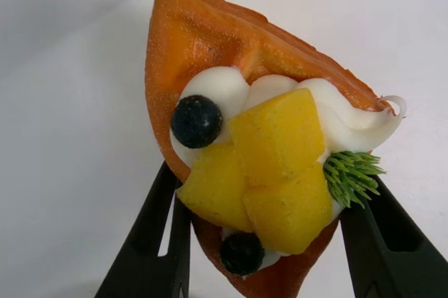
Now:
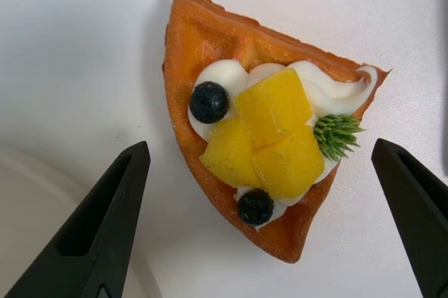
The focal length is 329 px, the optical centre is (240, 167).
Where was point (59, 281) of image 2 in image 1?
on the gripper
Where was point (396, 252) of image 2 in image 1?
out of view
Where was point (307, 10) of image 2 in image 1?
out of view
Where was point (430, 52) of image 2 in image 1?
out of view
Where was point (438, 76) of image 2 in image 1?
out of view
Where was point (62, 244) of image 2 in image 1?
on the gripper
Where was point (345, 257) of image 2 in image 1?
out of view
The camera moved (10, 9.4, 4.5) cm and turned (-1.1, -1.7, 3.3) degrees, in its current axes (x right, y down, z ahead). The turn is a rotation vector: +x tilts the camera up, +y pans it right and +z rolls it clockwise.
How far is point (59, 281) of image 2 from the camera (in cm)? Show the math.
Match in image 1: it moves with the camera, so can't triangulate
Depth ~ 6.7 cm
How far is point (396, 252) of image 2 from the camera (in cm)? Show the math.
Match in image 1: out of view, so can't triangulate
Depth ~ 16.4 cm
